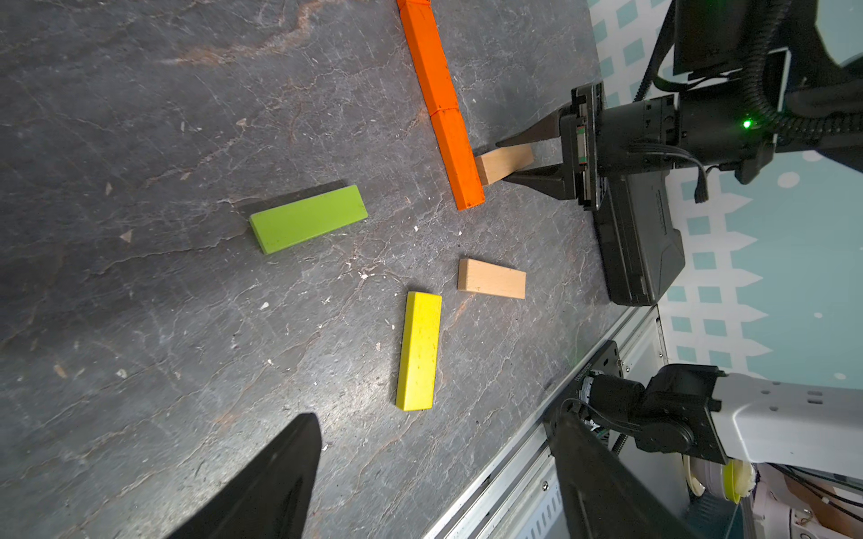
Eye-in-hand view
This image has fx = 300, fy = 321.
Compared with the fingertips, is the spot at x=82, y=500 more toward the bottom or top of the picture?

bottom

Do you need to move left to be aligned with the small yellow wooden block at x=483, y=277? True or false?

false

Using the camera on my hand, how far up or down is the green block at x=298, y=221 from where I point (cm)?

up 2.0 cm

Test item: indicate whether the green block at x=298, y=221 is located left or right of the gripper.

left

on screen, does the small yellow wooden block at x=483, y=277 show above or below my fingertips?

above

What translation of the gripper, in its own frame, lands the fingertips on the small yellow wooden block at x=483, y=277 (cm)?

right 4.9 cm, then down 6.1 cm, then forward 20.0 cm

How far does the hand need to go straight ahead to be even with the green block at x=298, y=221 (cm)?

12.7 cm

